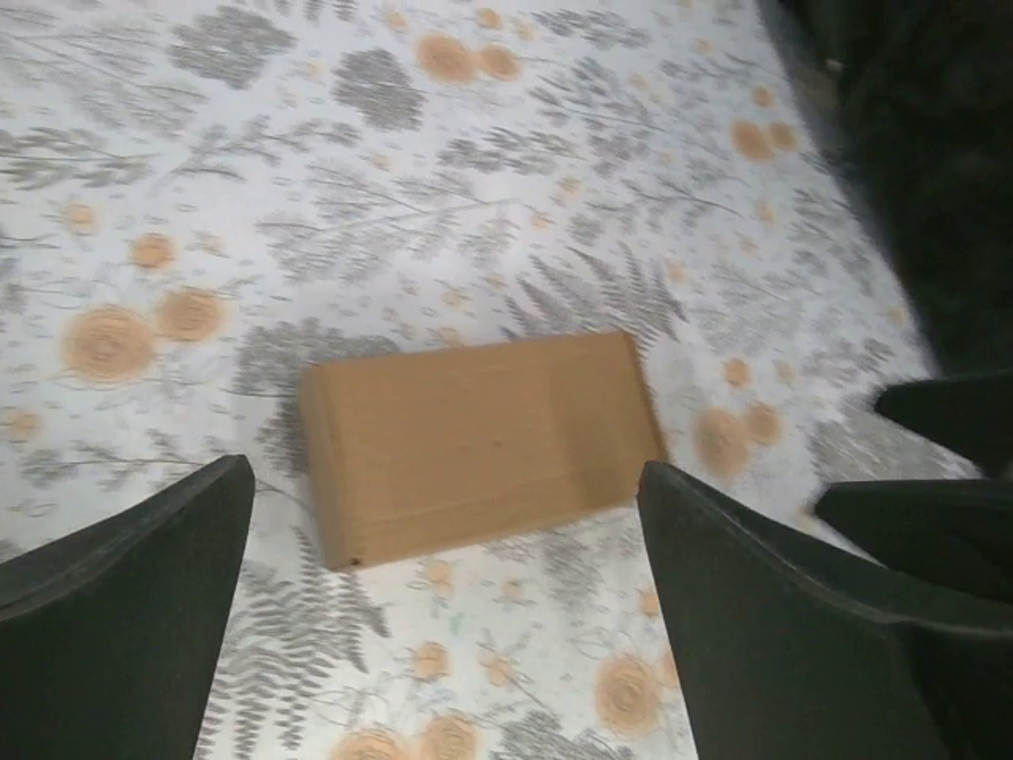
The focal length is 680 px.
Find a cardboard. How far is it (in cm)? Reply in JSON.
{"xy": [477, 444], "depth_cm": 32.7}
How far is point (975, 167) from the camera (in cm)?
47.9
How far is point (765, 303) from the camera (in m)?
0.500
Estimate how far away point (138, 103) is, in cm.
36.9
